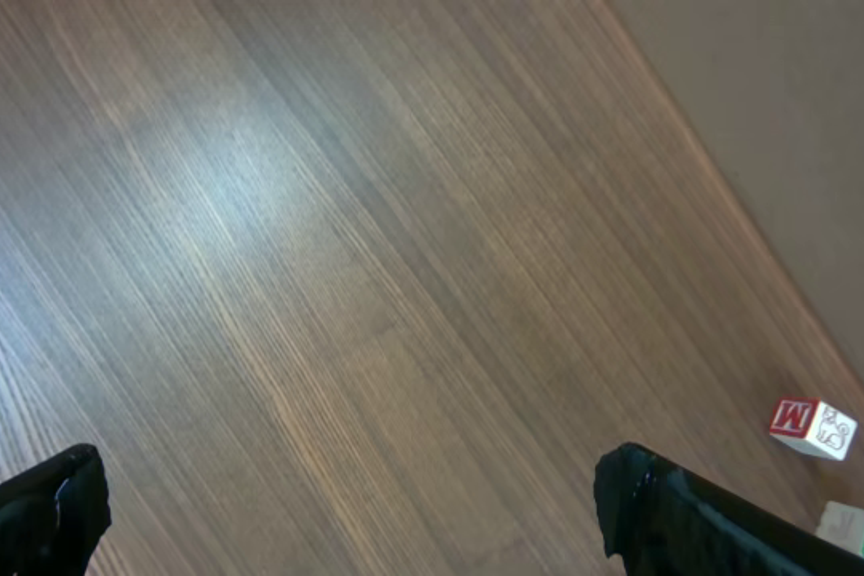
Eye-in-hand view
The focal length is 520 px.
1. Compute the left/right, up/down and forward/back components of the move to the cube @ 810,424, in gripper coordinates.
right 12.0in, down 6.4in, forward 8.0in
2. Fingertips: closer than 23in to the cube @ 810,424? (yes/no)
yes
